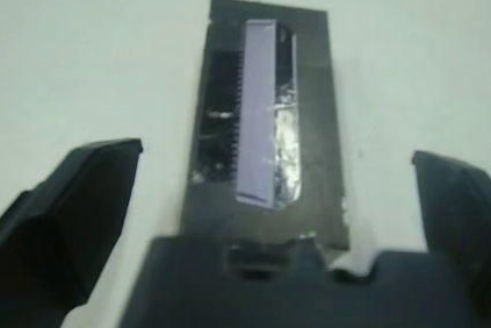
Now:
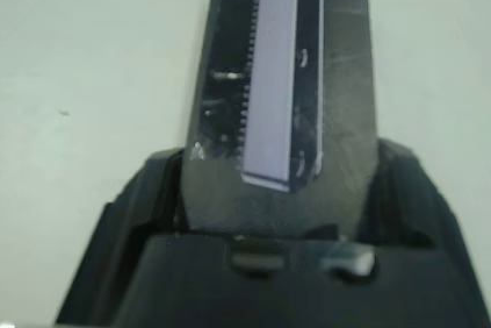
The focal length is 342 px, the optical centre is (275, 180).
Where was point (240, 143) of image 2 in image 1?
[233, 170]
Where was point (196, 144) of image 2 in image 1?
[196, 170]
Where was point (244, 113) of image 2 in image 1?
[235, 145]
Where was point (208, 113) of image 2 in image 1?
[205, 145]
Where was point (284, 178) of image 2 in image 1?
[270, 198]
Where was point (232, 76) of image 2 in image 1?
[224, 115]
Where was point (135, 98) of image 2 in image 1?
[148, 139]
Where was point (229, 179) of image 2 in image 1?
[224, 199]
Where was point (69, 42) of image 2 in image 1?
[95, 97]
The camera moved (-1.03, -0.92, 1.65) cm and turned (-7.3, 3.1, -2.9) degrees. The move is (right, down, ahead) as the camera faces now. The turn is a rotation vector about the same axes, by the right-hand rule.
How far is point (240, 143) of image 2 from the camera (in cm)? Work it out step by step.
Match in image 1: (233, 170)
Lens distortion: small
Without the rotation = (233, 170) rotated by (7.3, -3.1, 2.9) degrees = (215, 123)
Parallax in x = 215 - 240 = -25 px
Pixels from centre = 215 - 275 = -60 px
Depth = (focal length * move right - pixels from centre * move ahead) / parallax = (342 * (-1.03) - (-60) * 1.65) / (-25) = (-352.26 - (-99)) / (-25) = -253.26 / (-25) = 10.1 cm
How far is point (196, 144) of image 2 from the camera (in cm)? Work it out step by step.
Match in image 1: (196, 170)
Lens distortion: small
Without the rotation = (196, 170) rotated by (7.3, -3.1, 2.9) degrees = (177, 121)
Parallax in y = 121 - 144 = -23 px
Pixels from centre = 121 - 180 = -59 px
Depth = (focal length * move down - pixels from centre * move ahead) / parallax = (342 * (-0.92) - (-59) * 1.65) / (-23) = (-314.64 - (-97.35)) / (-23) = -217.29 / (-23) = 9.4 cm
